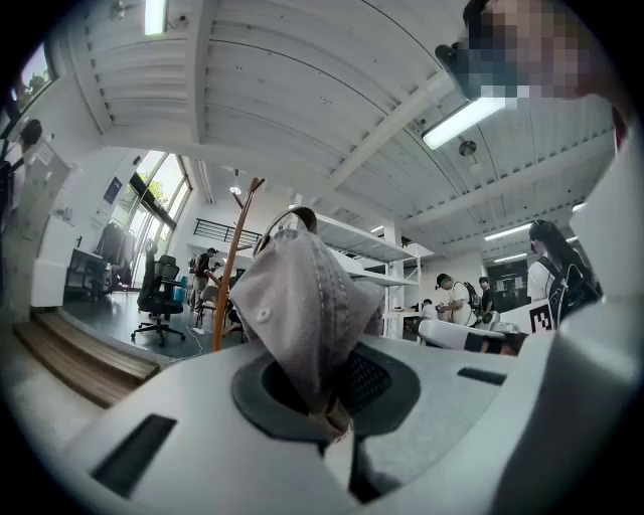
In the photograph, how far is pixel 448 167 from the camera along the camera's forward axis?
1572mm

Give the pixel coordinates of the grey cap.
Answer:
[301,301]

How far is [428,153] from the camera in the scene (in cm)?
146.3

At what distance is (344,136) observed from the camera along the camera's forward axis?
1471 mm

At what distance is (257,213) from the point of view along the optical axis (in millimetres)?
5778

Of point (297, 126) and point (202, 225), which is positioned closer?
point (297, 126)

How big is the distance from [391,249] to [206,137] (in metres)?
2.832

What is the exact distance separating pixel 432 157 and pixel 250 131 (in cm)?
228.4

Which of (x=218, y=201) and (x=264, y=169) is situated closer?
(x=264, y=169)

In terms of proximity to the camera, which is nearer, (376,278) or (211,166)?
(376,278)

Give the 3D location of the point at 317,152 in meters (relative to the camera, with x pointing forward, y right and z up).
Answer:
(1.725, -0.053, 1.323)

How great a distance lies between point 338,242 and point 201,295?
2.383 meters

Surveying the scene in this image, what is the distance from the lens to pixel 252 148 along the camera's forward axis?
5.440ft

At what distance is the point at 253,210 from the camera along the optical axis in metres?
5.713

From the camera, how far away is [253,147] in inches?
64.71

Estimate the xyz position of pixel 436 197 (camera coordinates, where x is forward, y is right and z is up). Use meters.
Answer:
(2.214, 2.016, 1.025)

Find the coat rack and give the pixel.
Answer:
(232, 263)

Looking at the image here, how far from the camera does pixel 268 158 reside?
1719 millimetres

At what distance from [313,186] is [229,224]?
521.2cm
